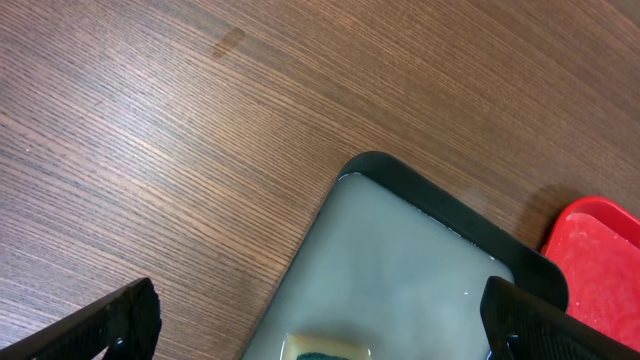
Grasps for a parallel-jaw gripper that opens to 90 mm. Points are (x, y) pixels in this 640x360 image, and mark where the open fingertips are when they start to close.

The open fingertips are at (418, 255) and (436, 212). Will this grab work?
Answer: No

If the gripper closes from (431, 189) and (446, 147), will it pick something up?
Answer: No

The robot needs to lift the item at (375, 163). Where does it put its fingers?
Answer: [[433, 240], [457, 186]]

